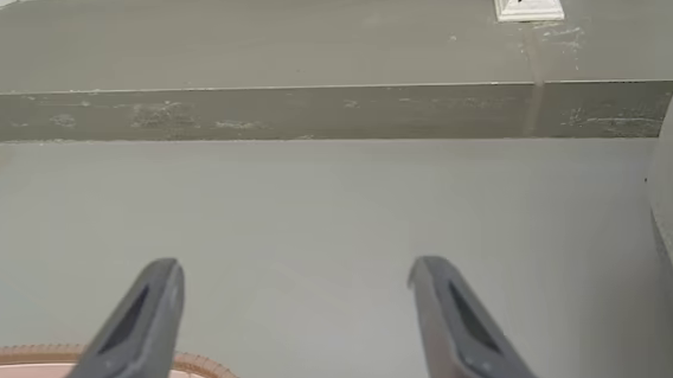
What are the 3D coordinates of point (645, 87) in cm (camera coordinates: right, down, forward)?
(30.0, -9.8, 60.4)

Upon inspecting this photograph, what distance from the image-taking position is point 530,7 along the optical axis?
687 millimetres

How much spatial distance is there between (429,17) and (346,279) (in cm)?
34.9

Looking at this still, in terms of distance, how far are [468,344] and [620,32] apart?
66.8 centimetres

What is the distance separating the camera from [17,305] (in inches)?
21.27

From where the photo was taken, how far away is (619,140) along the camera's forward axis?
64.4cm

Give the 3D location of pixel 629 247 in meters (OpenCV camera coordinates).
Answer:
(0.261, 0.053, 0.544)

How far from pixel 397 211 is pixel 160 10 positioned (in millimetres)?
449

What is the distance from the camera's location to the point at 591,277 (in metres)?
0.524

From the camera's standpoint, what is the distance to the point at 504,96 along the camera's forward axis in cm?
62.4

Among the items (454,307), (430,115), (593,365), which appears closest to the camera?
(454,307)

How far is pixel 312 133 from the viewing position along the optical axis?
0.675 m

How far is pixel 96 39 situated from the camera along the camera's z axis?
74.9 centimetres

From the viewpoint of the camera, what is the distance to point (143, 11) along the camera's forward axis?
2.612 ft

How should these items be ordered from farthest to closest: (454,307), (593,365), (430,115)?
(430,115) > (593,365) > (454,307)

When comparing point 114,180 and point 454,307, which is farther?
point 114,180

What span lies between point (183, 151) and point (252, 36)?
0.168 metres

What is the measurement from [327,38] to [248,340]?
1.239 feet

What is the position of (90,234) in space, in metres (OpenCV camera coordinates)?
(-0.263, 0.048, 0.599)

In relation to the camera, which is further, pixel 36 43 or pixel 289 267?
pixel 36 43

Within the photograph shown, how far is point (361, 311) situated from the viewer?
20.17 inches

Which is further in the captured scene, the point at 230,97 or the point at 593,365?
the point at 230,97
